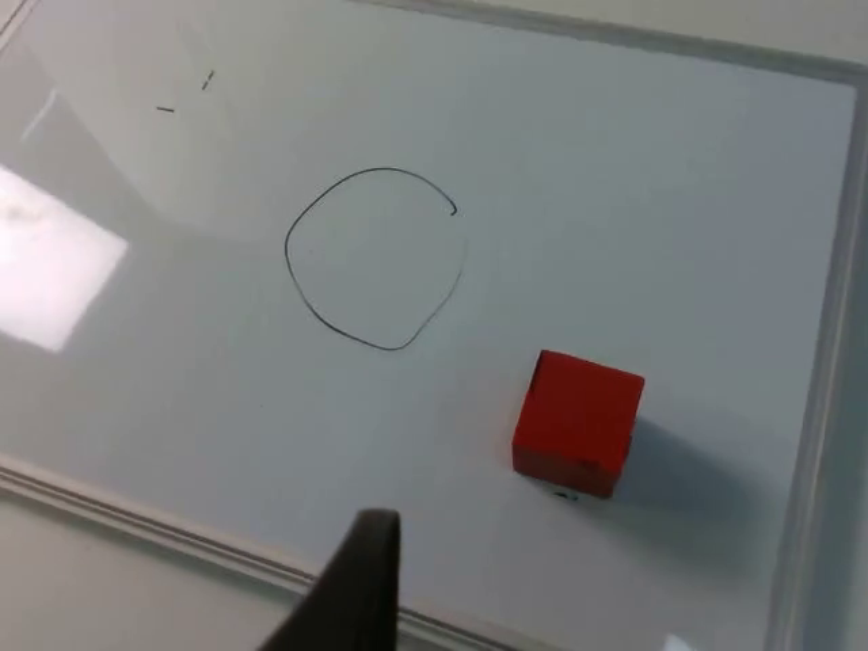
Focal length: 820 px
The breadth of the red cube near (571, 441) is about 0.048 m.
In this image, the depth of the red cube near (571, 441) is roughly 0.363 m.
